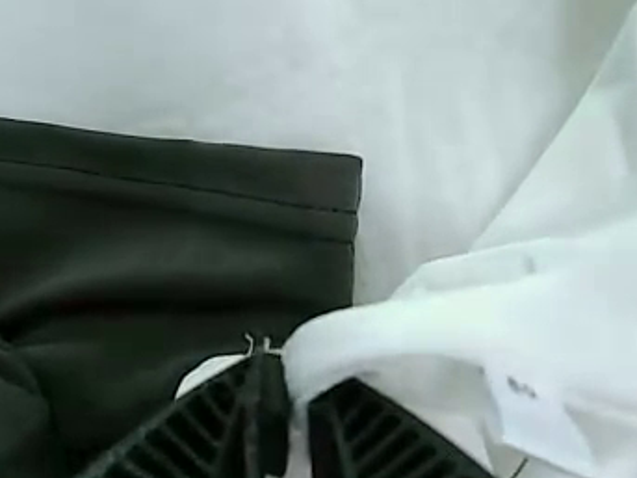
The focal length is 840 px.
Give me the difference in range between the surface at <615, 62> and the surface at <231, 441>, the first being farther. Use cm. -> 4.0 centimeters
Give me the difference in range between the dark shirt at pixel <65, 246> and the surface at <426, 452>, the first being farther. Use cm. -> 11.0 centimeters
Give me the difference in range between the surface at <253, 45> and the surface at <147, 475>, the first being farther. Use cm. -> 9.9 centimeters
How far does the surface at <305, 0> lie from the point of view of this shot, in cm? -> 19.7 centimeters
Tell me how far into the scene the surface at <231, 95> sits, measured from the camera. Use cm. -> 20.6 centimeters
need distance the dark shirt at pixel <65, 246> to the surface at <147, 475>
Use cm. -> 12.5 centimeters
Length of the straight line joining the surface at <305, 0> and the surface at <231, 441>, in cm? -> 11.8 centimeters
